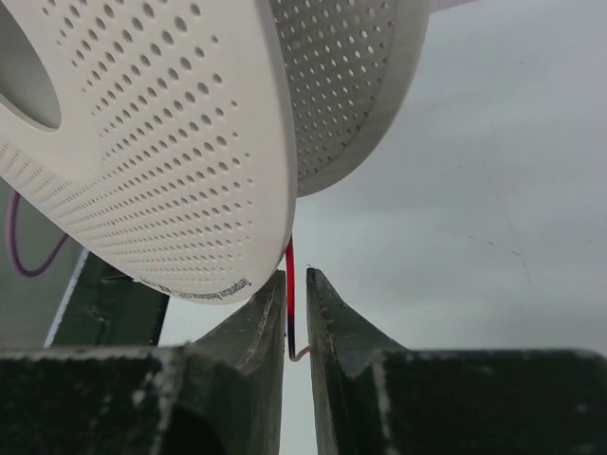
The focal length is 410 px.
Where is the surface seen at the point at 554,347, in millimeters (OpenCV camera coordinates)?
(165, 79, 269)

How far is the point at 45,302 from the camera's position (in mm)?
440

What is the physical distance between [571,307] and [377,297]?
13.4 cm

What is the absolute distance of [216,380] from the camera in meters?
0.043

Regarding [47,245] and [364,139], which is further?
[47,245]

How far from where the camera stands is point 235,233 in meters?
0.100

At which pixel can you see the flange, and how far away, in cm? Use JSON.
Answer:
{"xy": [176, 142], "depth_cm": 8.8}

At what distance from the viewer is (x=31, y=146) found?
0.126m

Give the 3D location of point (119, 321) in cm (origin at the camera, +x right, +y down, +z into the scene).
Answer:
(-17.7, 9.1, 38.9)

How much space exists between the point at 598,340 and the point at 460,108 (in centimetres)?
25.0

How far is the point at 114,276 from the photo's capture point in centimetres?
41.9

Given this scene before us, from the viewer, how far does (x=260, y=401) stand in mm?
64

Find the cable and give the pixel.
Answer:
(289, 284)

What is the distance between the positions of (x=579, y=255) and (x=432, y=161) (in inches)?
5.77

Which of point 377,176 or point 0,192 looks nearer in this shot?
point 377,176

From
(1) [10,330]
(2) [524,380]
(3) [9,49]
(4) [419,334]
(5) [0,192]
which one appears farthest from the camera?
(5) [0,192]

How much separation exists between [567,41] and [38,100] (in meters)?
0.494

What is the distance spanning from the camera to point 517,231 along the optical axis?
1.059 feet

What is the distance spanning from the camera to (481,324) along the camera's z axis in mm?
291
